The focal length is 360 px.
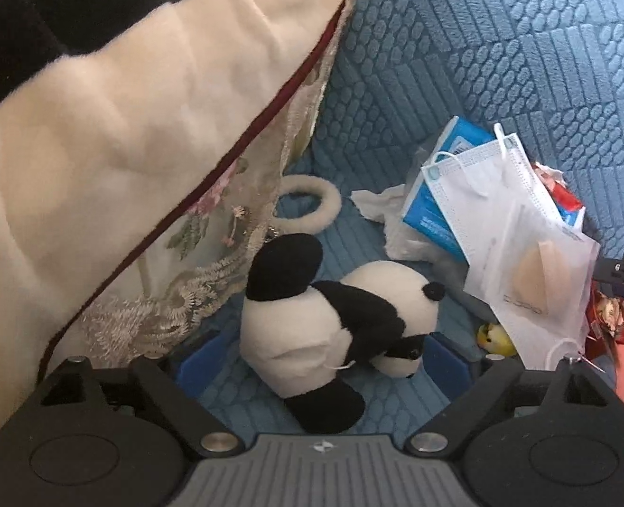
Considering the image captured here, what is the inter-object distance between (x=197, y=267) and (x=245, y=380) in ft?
0.221

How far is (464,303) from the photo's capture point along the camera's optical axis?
0.784 ft

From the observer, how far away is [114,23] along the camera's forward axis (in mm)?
86

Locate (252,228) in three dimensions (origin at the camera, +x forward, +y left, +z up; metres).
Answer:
(0.210, 0.036, 0.015)

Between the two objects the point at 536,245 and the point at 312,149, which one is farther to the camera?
the point at 312,149

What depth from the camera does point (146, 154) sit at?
0.353 feet

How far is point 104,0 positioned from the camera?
3.22 inches

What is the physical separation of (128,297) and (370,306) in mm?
113

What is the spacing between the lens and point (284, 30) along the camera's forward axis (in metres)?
0.158

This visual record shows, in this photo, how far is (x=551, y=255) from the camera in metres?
0.216

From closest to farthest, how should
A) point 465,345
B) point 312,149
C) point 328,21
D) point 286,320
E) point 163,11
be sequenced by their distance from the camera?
point 163,11 → point 286,320 → point 328,21 → point 465,345 → point 312,149

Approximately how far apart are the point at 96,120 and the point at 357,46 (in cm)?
20.7

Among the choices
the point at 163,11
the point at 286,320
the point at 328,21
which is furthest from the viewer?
the point at 328,21

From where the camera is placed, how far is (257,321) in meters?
0.162

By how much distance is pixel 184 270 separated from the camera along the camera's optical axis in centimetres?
18.1

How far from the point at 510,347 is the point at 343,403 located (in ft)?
0.421

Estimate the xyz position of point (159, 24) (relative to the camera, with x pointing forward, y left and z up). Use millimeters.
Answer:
(99, 56, 81)

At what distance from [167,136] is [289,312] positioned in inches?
3.64

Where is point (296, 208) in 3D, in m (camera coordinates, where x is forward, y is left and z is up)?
(0.268, 0.012, 0.034)

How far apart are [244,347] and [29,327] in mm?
103

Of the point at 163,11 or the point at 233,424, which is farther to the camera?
the point at 233,424

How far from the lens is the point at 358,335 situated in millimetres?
167

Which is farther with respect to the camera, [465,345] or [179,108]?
[465,345]
